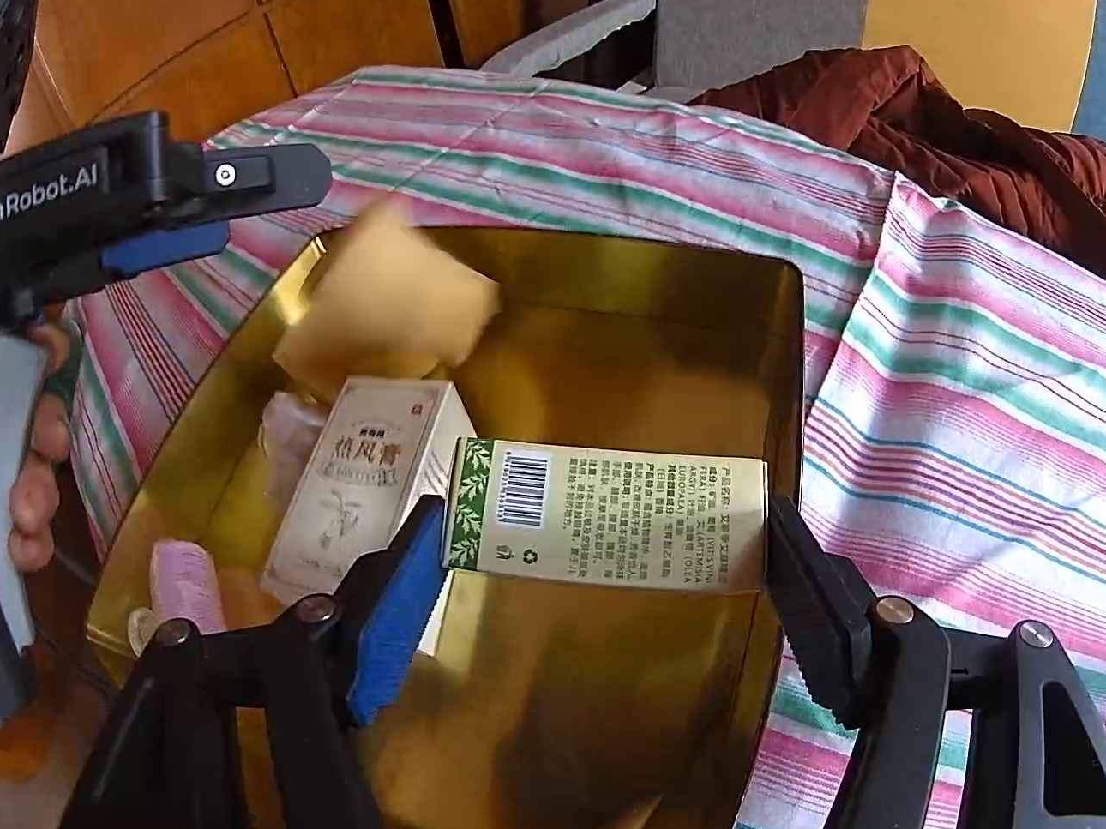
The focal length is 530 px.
the green-and-white box real width: 2.9 cm
the pink roll distance from viewpoint: 16.3 cm
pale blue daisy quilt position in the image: not in frame
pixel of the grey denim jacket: can't see any grey denim jacket
depth at the white box near (x=366, y=475): 17.1 cm
rust-red jacket (x, y): (x=1035, y=158)
